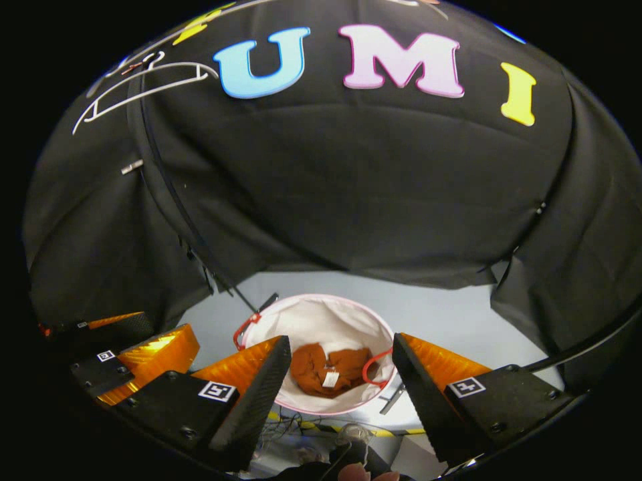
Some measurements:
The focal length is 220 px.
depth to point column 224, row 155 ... 24in
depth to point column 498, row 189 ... 21in
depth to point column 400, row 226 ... 28in
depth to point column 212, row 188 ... 29in
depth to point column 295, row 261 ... 40in
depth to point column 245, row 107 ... 19in
